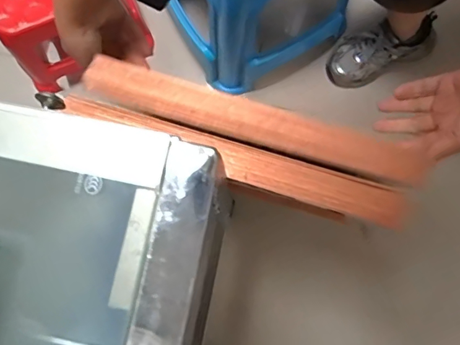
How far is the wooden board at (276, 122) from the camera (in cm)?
43.2
